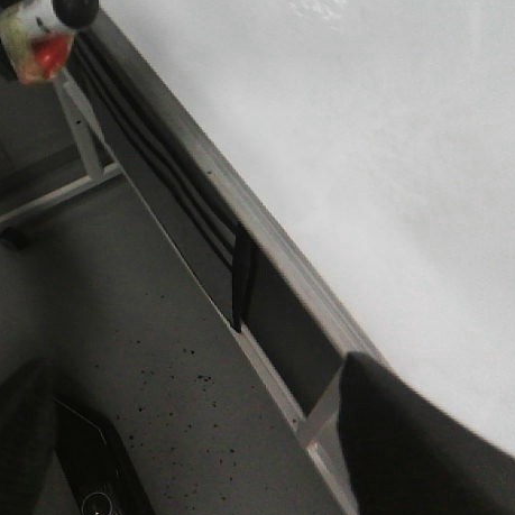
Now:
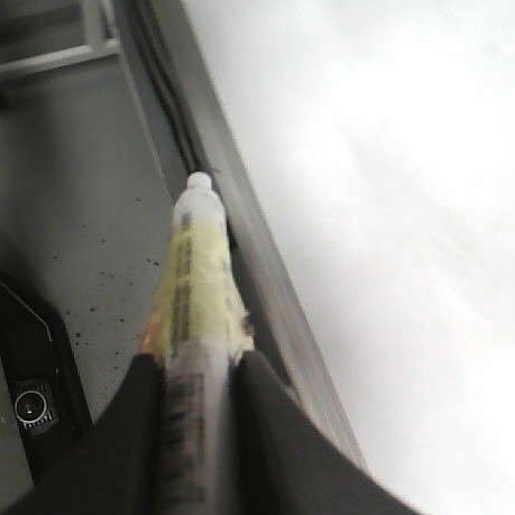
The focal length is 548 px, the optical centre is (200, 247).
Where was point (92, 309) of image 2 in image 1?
[140, 409]
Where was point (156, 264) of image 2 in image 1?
[193, 352]
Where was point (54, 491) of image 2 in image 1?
on the gripper
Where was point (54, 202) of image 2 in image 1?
[85, 317]
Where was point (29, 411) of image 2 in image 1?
[96, 512]
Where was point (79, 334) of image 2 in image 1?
[131, 437]
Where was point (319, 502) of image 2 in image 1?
on the gripper
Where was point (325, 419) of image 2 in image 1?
[339, 329]
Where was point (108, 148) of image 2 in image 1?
[124, 257]
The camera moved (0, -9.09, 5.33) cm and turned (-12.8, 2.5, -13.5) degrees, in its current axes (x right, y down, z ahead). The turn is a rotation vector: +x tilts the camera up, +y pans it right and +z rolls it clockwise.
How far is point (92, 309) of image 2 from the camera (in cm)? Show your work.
Same point in image 1: (140, 409)
Lens distortion: small
With the camera's turn undone = (140, 409) rotated by (12.8, -2.5, 13.5) degrees = (97, 263)
Parallax in y = 263 - 309 = -46 px
Pixels from centre = 263 - 247 = 16 px
Depth = (focal length * move down - pixels from centre * move ahead) / parallax = (548 * (-9.09) - 16 * 5.33) / (-46) = (-4981.32 - 85.28) / (-46) = -5066.6 / (-46) = 110.1 cm
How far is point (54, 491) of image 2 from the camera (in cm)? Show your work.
Same point in image 1: it moves with the camera, so can't triangulate
Depth ~ 6.8 cm
